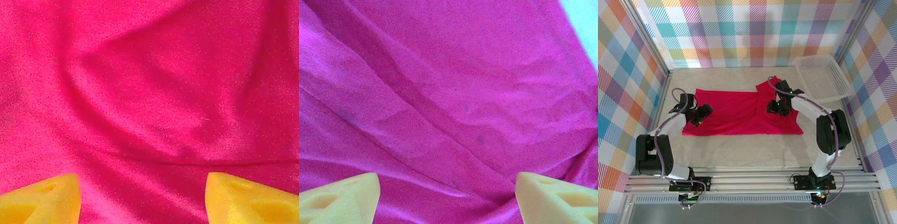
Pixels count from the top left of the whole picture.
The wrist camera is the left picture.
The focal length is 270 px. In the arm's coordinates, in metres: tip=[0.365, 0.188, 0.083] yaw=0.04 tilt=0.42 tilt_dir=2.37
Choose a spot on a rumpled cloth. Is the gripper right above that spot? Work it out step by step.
Rumpled cloth: pixel (148, 59)
Where the gripper would land: (173, 131)
Offset right in the image ~ -0.013 m
Offset up in the image ~ 0.041 m
Image right, in the arm's axes = (cos(yaw), sin(yaw)) = (cos(0.04), sin(0.04)) = (0.999, 0.040)
Image up, in the arm's axes = (-sin(yaw), cos(yaw)) = (-0.040, 0.999)
Move = offset right * image right + offset up * image up = -0.013 * (0.999, 0.040) + 0.041 * (-0.040, 0.999) = (-0.015, 0.040) m
Goal = tip + move = (0.365, 0.188) + (-0.015, 0.040) = (0.350, 0.228) m
Length of the move = sqrt((-0.015)**2 + 0.040**2) = 0.043 m
Lined up (within 0.02 m)? 0.043 >= 0.02, so no
